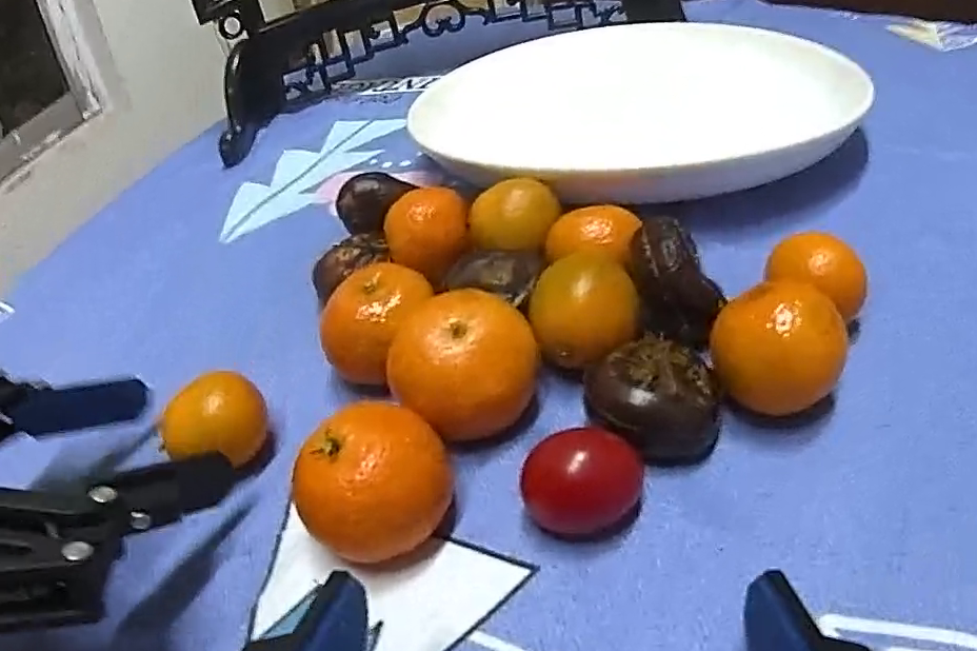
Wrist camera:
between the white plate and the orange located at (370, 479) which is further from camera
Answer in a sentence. It's the white plate.
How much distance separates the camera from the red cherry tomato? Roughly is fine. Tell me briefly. 6 inches.
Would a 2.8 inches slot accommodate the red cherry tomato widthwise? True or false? True.
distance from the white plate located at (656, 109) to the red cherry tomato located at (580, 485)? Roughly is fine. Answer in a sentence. I'd say 11 inches.
